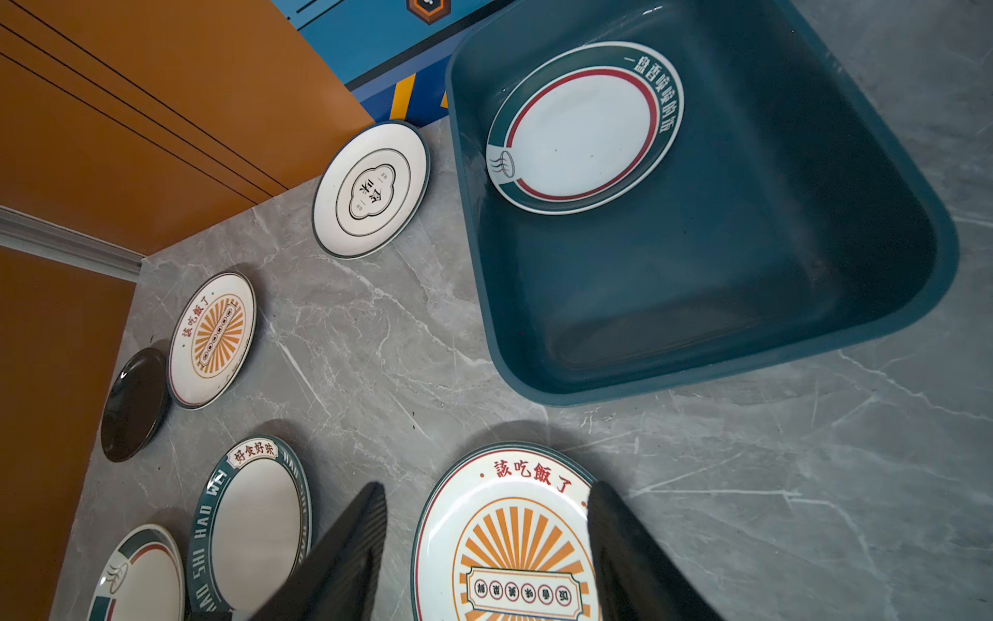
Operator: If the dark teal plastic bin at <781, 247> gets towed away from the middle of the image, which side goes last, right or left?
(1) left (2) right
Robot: 1
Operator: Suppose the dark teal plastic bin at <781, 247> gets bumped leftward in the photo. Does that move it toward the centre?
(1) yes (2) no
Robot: 1
